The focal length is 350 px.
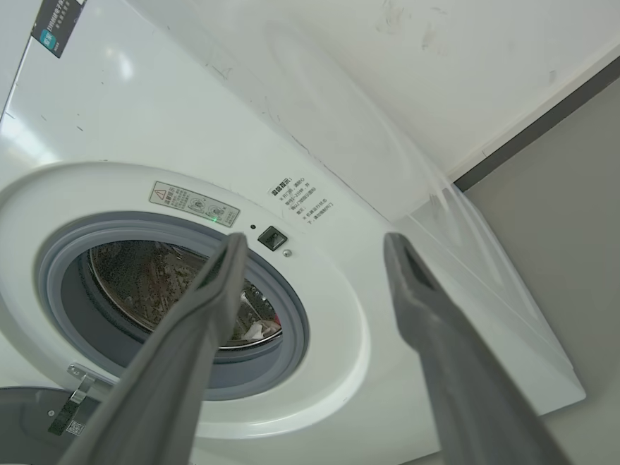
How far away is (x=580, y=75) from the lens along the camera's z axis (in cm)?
73.9

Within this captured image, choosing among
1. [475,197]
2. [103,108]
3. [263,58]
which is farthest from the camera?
[475,197]

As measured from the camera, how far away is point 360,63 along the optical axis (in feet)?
2.557

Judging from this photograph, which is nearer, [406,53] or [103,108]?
[103,108]

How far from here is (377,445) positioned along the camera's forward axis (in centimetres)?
56.2

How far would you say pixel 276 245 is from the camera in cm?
35.7

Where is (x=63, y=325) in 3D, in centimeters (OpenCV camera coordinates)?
(-33.4, 12.6, 46.5)

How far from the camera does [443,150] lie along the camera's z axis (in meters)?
0.888

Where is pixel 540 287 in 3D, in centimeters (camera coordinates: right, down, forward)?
(41.4, 9.9, 62.2)

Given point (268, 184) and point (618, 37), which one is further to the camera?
point (618, 37)

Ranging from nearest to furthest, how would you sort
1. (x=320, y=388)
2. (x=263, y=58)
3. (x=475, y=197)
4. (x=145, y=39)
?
(x=145, y=39)
(x=263, y=58)
(x=320, y=388)
(x=475, y=197)

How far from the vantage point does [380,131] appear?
576 millimetres

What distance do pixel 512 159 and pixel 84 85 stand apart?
919 millimetres

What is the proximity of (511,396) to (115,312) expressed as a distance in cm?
61.3

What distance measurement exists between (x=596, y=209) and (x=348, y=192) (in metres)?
0.587

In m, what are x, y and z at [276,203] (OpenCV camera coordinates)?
(-0.030, -0.026, 0.304)

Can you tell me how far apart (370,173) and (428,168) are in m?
0.406

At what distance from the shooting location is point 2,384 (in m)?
0.539

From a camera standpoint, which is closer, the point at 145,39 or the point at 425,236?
the point at 145,39

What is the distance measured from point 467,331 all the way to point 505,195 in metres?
0.867

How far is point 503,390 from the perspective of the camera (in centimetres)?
6.2

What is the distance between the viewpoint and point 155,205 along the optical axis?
0.339m

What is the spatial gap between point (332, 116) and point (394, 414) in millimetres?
418
